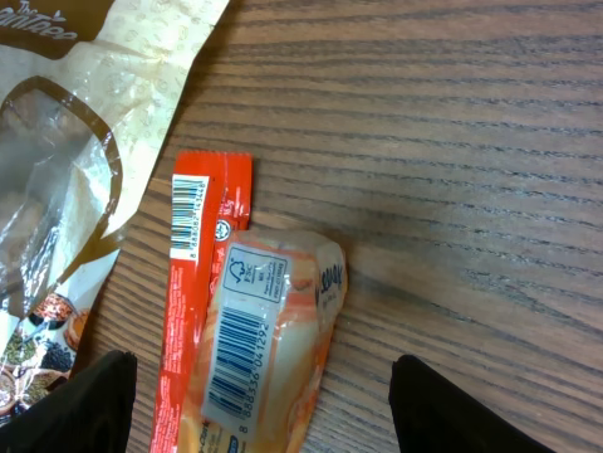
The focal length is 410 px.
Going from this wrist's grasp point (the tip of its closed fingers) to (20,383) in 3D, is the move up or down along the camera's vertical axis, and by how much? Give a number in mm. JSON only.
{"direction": "down", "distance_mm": 24}

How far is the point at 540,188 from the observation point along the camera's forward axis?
135 mm

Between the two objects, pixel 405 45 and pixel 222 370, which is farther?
pixel 405 45

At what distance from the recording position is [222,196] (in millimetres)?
150

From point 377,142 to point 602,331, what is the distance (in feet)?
0.293

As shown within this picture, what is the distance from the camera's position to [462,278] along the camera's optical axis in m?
0.138

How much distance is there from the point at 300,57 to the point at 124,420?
0.134 m

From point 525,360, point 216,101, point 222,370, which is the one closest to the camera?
point 222,370

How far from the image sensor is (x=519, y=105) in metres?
0.138

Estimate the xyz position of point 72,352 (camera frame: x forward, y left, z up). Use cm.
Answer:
(15.2, 9.0, -5.0)

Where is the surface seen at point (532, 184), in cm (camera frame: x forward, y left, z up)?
(13.6, -7.3, 1.3)

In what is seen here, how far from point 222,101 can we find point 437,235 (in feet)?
0.317

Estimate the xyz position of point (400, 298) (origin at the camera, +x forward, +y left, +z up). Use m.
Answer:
(0.142, -0.033, -0.025)

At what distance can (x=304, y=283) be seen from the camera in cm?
9.7

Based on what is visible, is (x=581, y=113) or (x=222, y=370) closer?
(x=222, y=370)

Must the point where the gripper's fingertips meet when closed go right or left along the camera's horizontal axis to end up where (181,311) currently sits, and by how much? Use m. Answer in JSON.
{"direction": "left", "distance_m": 0.036}

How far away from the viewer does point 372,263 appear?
145 mm

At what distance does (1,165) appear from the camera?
0.539 ft

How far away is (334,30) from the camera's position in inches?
6.07

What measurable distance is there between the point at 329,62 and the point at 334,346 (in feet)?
0.342

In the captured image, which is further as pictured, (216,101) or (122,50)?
(216,101)

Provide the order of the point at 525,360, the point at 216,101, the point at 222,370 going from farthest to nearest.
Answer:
1. the point at 216,101
2. the point at 525,360
3. the point at 222,370

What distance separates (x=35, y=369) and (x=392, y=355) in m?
0.131

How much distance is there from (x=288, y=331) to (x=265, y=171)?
0.076m

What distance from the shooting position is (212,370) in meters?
0.101

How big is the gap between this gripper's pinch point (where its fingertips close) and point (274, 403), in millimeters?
10

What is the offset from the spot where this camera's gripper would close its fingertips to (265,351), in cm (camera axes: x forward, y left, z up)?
(0.3, 0.0, 0.5)
